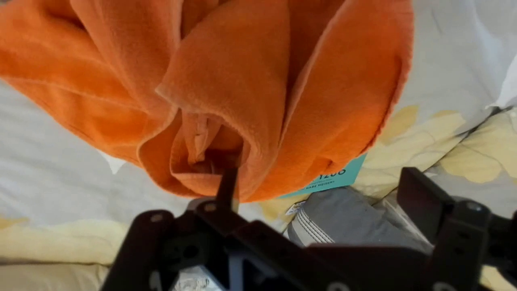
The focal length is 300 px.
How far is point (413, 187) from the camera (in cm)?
14.3
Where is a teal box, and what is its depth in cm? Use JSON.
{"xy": [341, 178], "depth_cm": 55.2}
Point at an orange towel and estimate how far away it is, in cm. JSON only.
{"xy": [202, 86], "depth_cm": 17.6}
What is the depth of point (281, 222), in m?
0.629
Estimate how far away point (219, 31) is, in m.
0.187
